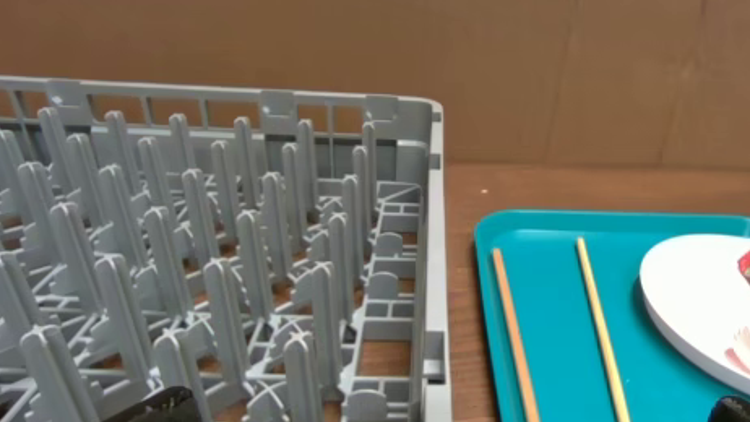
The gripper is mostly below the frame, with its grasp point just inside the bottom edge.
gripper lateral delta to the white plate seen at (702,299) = 18.8 centimeters right
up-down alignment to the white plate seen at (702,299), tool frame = 15.1 centimeters down
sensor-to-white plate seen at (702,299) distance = 39.7 centimeters
